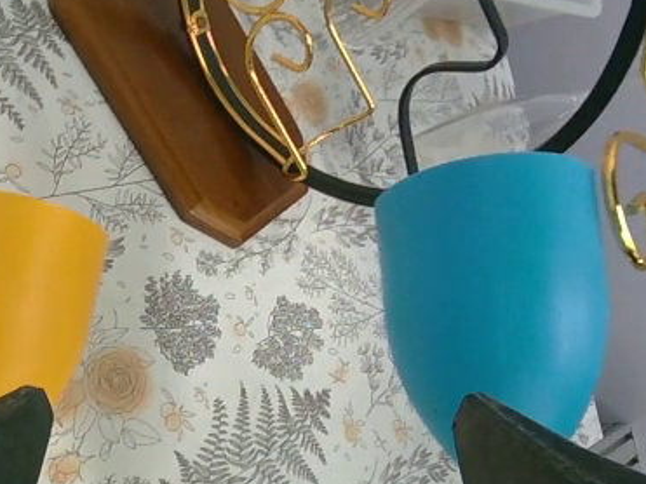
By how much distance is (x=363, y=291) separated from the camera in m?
0.541

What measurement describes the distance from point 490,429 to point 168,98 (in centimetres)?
35.2

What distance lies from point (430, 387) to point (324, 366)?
0.262m

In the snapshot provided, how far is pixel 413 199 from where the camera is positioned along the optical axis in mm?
240

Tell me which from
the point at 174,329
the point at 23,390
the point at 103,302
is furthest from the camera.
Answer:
the point at 174,329

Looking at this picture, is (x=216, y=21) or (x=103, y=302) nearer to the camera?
(x=103, y=302)

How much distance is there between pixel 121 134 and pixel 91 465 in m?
0.198

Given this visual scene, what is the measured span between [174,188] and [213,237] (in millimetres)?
42

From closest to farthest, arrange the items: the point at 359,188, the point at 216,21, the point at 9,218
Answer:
the point at 9,218 < the point at 359,188 < the point at 216,21

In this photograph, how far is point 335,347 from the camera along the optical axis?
500 millimetres

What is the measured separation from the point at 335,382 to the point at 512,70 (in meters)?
0.530

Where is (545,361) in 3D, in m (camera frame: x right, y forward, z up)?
(0.070, 0.216, -0.038)

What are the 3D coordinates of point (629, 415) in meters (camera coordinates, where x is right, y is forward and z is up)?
(0.372, 0.837, -0.211)

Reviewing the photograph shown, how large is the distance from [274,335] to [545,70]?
57.8cm

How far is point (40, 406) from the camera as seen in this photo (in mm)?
136

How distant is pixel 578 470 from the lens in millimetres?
97

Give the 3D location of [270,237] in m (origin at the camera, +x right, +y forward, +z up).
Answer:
(-0.038, 0.483, 0.003)

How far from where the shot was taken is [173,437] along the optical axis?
380 millimetres

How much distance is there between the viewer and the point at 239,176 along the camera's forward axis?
45.5cm

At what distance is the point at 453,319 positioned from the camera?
225 millimetres

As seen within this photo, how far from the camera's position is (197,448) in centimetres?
39.0

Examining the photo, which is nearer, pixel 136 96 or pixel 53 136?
pixel 53 136

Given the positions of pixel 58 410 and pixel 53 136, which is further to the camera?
pixel 53 136
